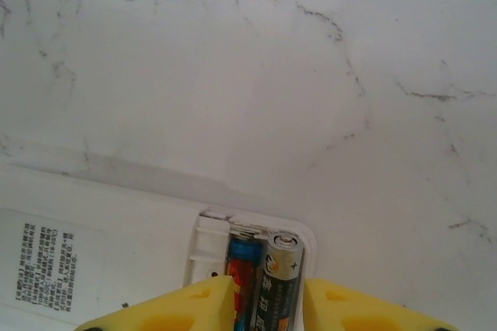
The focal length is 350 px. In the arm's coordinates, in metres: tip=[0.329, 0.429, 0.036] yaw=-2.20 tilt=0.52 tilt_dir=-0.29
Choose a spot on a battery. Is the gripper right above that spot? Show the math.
Battery: pixel (285, 246)
Spot straight below the gripper: (272, 288)
Offset right in the image ≈ 0.004 m
Offset up in the image ≈ 0.013 m
Image right, in the arm's axes = (cos(yaw), sin(yaw)) = (cos(-2.20), sin(-2.20)) = (-0.589, -0.808)
Image up, in the arm's axes = (-sin(yaw), cos(yaw)) = (0.808, -0.589)
Move = offset right × image right + offset up × image up = 0.004 × (-0.589, -0.808) + 0.013 × (0.808, -0.589) = (0.008, -0.011) m
Target = tip + move = (0.329, 0.429) + (0.008, -0.011) = (0.337, 0.418) m
Length of the move = √(0.008² + (-0.011)²) = 0.014 m
Lined up (within 0.02 m)? 0.014 < 0.02, so yes
